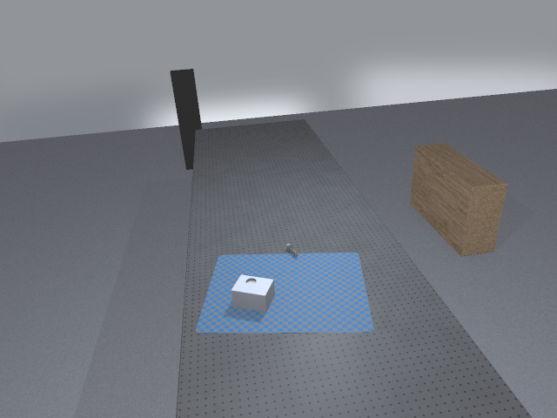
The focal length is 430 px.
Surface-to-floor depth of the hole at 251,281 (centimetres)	0.7 cm
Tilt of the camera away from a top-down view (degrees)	63 degrees
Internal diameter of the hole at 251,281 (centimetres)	2.3 cm
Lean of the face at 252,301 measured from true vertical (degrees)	0 degrees
